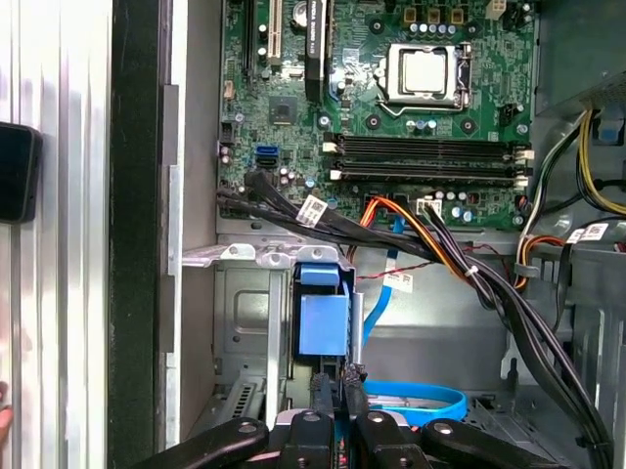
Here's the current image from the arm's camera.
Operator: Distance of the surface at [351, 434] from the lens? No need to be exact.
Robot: approx. 5 inches
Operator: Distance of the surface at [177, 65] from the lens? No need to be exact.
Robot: approx. 6 inches
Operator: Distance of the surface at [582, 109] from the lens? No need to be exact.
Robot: approx. 11 inches
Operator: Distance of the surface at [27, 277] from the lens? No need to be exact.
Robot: approx. 13 inches
